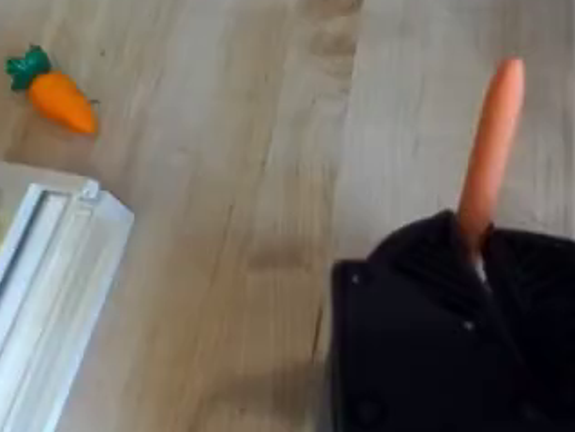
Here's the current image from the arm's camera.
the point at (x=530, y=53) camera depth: 41.2 cm
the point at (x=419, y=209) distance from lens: 38.9 cm
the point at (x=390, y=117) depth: 41.4 cm
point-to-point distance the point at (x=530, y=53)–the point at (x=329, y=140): 14.0 cm
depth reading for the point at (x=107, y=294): 40.6 cm
